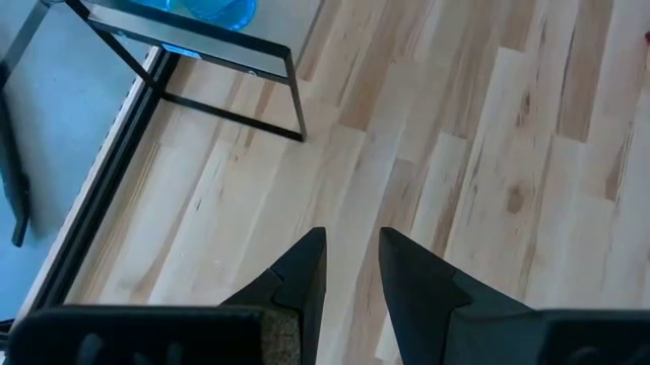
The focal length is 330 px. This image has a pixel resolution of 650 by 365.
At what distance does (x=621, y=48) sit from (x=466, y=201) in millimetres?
301

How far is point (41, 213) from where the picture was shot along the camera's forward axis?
1.286 meters

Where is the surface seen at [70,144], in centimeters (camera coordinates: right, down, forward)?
(-105.9, -16.9, 134.3)

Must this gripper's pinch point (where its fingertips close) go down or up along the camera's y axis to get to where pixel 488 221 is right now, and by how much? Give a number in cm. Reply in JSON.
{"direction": "down", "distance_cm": 2.4}

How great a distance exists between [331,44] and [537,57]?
275mm

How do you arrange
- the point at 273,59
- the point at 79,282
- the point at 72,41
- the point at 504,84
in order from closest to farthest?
the point at 273,59 < the point at 79,282 < the point at 504,84 < the point at 72,41

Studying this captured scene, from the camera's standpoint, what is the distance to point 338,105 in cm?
42.7

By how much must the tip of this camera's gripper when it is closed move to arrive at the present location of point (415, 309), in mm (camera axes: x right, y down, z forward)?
(10, 10, -34)

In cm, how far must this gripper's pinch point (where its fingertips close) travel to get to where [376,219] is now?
29.0

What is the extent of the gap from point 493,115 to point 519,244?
164 mm

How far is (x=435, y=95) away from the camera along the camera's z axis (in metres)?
0.426

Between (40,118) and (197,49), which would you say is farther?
(40,118)

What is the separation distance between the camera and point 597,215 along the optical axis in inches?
15.21

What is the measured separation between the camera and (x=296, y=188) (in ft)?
1.331

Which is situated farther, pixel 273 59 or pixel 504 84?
pixel 504 84

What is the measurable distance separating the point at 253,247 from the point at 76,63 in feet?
5.141

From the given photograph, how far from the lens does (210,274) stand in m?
0.387

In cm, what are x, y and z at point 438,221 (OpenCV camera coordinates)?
(13.2, 4.3, 39.2)

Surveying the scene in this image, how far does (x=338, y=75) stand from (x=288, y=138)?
4.28 inches

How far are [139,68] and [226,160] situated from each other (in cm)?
14.3

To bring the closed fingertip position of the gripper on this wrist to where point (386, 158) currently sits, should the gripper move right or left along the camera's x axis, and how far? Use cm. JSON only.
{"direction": "right", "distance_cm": 6.4}

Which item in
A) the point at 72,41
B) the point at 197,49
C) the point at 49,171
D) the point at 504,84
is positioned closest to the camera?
the point at 197,49

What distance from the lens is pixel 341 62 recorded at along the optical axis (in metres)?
0.440

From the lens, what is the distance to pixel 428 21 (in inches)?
17.69

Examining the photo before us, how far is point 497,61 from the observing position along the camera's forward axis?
43.4cm

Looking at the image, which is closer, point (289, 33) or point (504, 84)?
point (289, 33)

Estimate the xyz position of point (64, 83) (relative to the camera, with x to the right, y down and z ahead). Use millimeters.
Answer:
(-1135, -440, 1405)
